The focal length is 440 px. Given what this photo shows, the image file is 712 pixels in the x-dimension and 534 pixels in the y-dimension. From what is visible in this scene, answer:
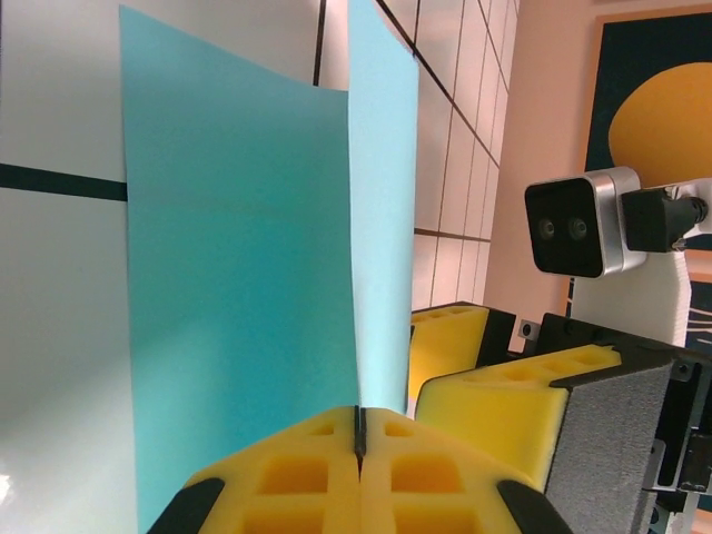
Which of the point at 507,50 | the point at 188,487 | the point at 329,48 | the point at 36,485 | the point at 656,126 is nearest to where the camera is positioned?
the point at 188,487

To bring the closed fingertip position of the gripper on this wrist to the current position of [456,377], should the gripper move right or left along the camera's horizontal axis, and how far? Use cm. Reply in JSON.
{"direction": "right", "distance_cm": 2.8}

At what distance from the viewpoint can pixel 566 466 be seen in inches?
4.49

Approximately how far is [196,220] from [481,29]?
0.379 metres

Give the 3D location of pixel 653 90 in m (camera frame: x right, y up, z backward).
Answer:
(0.410, 0.245, -0.595)

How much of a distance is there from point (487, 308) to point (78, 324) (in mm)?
166

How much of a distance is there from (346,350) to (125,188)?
0.448ft

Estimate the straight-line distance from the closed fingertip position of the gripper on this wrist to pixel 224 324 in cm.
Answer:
5.6

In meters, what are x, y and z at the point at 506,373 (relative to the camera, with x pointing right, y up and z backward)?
(0.045, -0.030, -0.128)

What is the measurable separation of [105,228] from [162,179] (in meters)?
0.019

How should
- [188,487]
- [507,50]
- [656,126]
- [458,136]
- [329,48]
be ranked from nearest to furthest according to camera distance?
[188,487] → [329,48] → [458,136] → [507,50] → [656,126]

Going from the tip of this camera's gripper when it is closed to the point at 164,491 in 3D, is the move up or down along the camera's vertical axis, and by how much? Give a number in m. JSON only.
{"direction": "down", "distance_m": 0.025}

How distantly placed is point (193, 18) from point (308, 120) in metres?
0.056

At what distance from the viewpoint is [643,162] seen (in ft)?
1.967

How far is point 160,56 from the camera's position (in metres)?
0.098

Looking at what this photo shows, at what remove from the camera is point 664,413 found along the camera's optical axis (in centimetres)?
13.9

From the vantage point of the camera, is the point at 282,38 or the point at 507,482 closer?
the point at 507,482

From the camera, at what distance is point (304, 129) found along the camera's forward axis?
15.4 centimetres

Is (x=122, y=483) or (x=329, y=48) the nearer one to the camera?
(x=122, y=483)

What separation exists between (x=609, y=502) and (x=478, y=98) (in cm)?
38.1

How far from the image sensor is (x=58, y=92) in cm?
8.0

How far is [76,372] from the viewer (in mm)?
89

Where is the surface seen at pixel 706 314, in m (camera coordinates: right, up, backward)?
(0.468, -0.059, -0.578)

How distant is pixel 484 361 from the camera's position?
204 mm

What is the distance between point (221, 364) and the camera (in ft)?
0.428

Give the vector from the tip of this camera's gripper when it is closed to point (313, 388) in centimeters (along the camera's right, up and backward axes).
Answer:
(-1.9, -1.6, -9.1)
